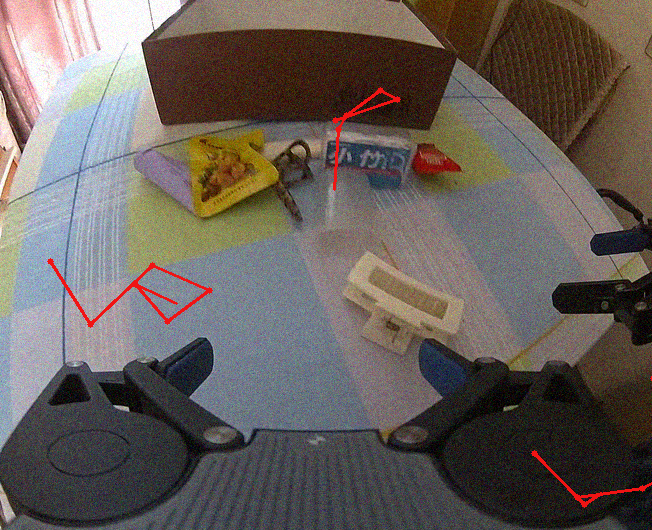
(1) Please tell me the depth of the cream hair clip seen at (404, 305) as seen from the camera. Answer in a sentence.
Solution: It's roughly 21.3 centimeters from the lens.
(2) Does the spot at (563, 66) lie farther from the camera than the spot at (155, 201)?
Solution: yes
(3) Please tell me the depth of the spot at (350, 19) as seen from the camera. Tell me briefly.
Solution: 41.5 centimeters from the camera.
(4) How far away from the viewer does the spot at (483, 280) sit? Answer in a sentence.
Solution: It's roughly 27.9 centimeters from the lens.
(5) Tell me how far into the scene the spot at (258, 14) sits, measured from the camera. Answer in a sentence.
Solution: It's roughly 39.3 centimeters from the lens.
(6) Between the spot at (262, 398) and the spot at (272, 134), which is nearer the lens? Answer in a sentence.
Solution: It looks like the spot at (262, 398) is nearer.
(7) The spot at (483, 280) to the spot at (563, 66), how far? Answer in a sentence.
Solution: It's about 79.5 centimeters.
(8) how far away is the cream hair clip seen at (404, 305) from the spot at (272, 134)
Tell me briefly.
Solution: Around 23.9 centimeters.
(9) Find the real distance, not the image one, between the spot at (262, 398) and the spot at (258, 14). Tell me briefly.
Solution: About 52.3 centimeters.
